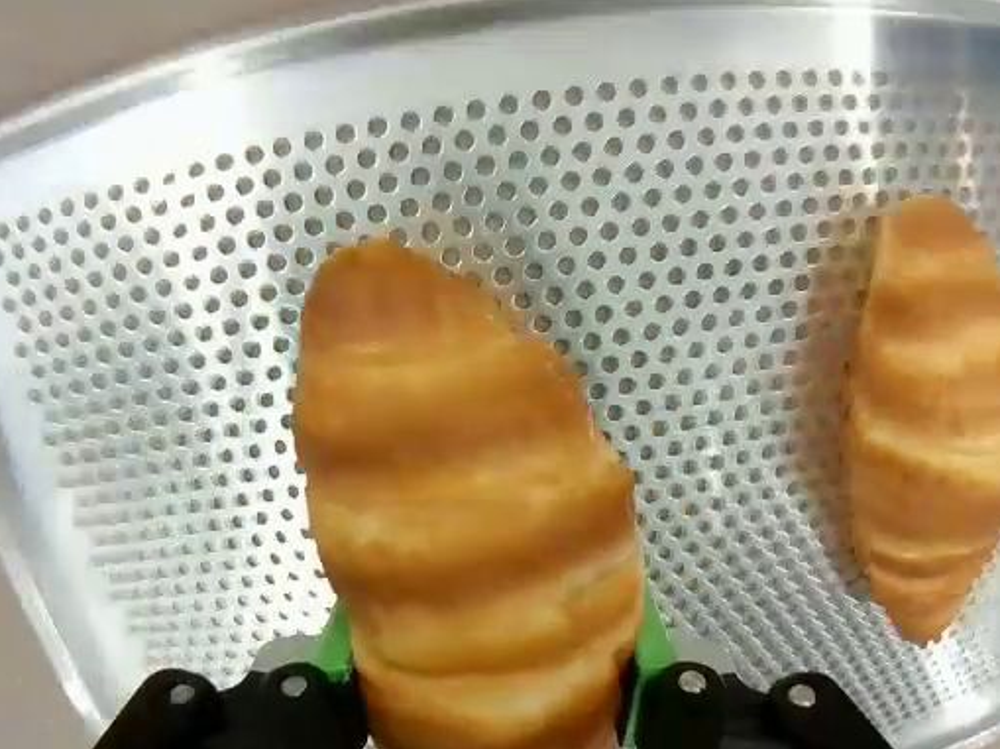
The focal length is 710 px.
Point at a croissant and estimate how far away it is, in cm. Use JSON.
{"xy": [468, 496], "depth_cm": 10.1}
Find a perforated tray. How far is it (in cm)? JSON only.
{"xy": [661, 158], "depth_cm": 17.1}
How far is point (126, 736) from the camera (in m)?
0.08
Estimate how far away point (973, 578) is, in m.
0.18
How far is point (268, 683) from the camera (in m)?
0.10
